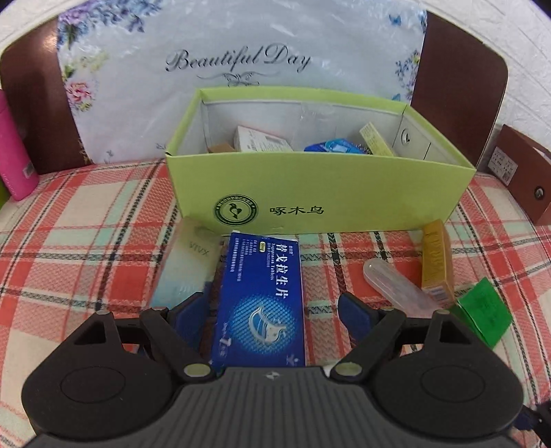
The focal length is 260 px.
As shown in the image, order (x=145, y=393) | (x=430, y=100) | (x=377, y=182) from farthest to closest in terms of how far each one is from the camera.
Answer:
(x=430, y=100) > (x=377, y=182) > (x=145, y=393)

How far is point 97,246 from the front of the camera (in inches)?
8.42

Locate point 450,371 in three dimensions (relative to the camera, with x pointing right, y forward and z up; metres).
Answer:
(0.049, 0.050, -0.038)

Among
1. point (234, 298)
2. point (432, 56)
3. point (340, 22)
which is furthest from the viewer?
point (432, 56)

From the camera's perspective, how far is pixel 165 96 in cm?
27.2

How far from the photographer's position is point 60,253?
7.97 inches

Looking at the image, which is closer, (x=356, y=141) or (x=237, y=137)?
(x=237, y=137)

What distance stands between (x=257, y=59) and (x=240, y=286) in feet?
0.835

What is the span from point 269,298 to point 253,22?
0.286m

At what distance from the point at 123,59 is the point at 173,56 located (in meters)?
0.067

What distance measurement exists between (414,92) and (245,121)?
0.246m

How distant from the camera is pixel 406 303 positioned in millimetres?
193

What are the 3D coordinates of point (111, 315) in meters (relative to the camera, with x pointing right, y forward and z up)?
(-0.063, 0.083, -0.032)

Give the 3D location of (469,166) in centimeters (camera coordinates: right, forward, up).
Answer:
(19.8, 19.3, 6.7)

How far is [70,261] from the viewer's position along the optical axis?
199 millimetres

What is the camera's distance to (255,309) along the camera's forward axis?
158 mm

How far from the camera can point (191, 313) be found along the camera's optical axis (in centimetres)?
11.5

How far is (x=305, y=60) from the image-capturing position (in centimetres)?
25.6

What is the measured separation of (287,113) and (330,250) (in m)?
0.182

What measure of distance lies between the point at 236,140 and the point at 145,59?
16.1cm

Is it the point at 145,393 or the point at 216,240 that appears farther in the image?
the point at 216,240

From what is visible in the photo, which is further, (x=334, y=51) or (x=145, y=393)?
(x=334, y=51)

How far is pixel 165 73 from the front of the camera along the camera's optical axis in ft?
0.815
